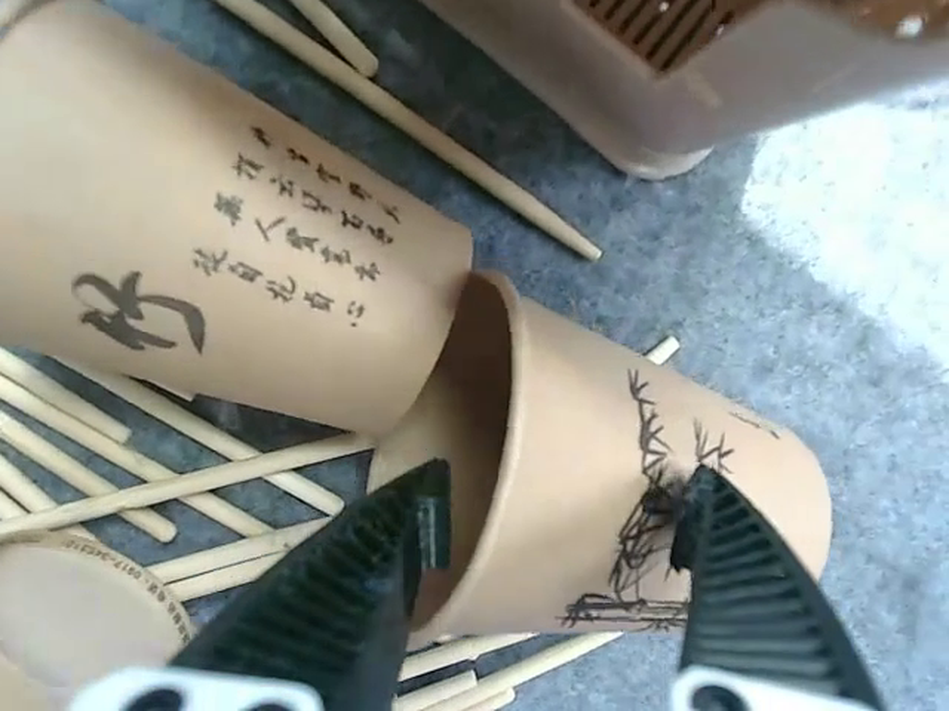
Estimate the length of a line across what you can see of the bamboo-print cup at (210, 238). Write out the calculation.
Physical size ≈ 5.7 cm
Opposite edges: (170, 384), (250, 95)
Apparent size = √((250 - 170)² + (384 - 95)²) = 300 px
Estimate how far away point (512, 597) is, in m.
0.115
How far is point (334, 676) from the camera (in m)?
0.079
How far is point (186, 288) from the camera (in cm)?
11.4
